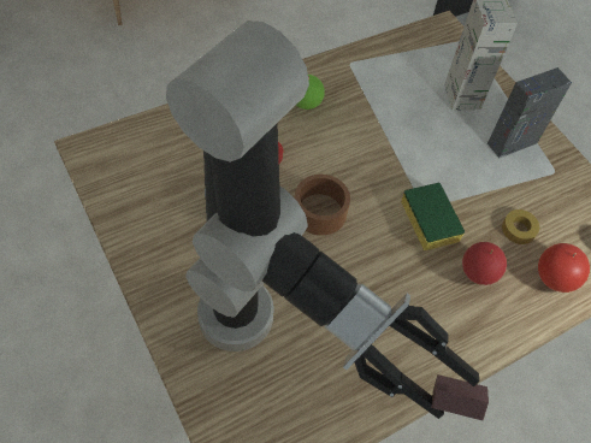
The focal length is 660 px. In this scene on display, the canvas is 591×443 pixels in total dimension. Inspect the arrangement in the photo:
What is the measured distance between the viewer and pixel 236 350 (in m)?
0.991

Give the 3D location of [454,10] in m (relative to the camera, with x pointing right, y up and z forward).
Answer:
(0.608, 0.809, 2.495)

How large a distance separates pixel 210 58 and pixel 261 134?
3.02 inches

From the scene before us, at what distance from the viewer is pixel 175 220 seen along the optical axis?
111.4 centimetres

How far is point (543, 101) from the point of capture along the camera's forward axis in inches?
44.07

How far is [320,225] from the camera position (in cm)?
108.8

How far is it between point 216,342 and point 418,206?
1.333 feet

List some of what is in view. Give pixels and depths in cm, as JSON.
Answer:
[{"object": "box", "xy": [529, 112], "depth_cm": 112.7}, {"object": "block", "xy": [460, 397], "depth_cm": 72.3}]

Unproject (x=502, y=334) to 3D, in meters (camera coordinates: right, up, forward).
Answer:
(0.329, -0.179, 1.034)

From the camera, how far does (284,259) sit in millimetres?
702

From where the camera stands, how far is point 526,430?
5.527ft

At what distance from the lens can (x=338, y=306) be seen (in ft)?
2.307

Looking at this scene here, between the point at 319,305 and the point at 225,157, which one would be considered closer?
the point at 225,157

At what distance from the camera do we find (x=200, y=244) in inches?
28.17

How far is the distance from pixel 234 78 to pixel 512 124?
0.749 meters

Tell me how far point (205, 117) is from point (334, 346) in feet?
1.775
